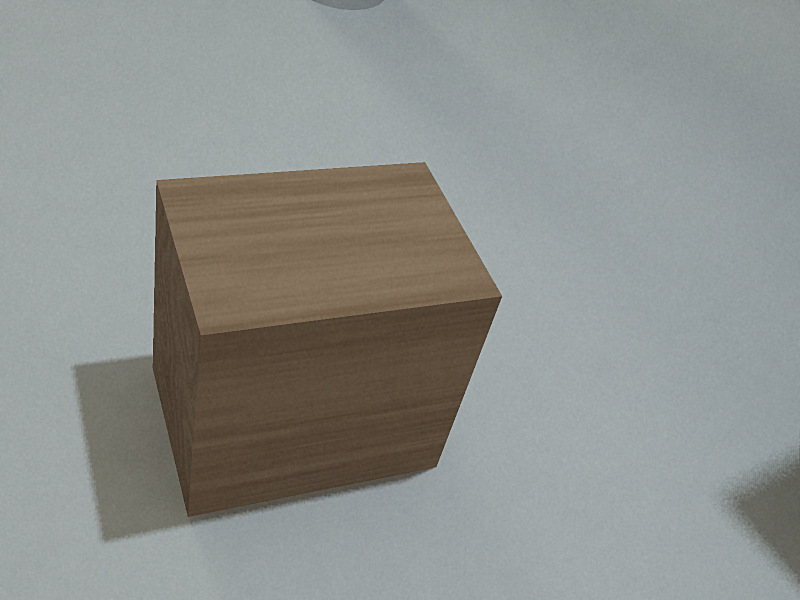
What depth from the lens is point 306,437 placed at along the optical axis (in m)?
0.217

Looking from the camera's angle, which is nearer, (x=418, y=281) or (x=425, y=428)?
(x=418, y=281)

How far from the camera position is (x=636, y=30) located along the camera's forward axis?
45.1 centimetres

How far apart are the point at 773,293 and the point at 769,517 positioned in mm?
98

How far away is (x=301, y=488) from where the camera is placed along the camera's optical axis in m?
0.232

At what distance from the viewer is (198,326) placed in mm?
181

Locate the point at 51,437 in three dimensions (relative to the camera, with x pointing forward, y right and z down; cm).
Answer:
(23.2, -8.6, 3.4)

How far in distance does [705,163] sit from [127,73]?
0.744ft

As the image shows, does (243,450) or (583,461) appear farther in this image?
(583,461)

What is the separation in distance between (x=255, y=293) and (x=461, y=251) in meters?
0.049

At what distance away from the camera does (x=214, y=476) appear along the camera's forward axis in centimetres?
21.5

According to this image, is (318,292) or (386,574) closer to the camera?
(318,292)

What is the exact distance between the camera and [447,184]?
1.101 feet

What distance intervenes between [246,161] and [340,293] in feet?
0.465

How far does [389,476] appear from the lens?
0.798 feet

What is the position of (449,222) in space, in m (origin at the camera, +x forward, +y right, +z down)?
(0.218, 0.011, -0.018)

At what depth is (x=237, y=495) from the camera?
225mm
